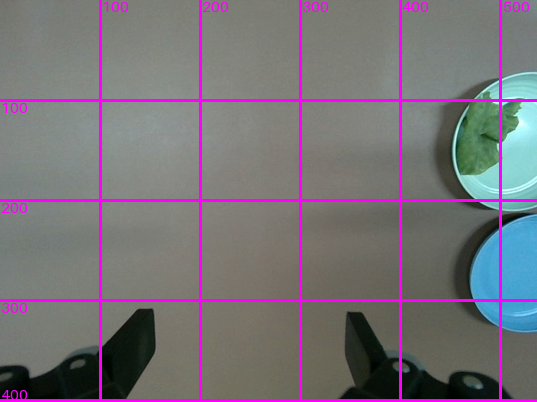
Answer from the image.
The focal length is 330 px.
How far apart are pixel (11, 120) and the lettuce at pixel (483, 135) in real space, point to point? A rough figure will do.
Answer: Approximately 69 centimeters.
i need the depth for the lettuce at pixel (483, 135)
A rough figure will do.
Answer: Its depth is about 46 centimeters.
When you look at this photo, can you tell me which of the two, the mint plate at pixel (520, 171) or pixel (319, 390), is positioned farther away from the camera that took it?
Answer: Farther: pixel (319, 390)
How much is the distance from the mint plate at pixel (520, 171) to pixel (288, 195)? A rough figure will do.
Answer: Best guess: 35 centimeters.
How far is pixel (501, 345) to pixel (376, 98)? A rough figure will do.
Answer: ~47 centimeters
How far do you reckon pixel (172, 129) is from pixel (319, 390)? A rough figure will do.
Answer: approx 50 centimeters
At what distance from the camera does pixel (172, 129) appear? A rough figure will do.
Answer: Somewhere near 48 centimeters.
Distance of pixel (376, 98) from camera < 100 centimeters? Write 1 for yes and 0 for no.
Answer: 1
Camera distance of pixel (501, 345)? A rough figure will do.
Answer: Around 55 centimeters.
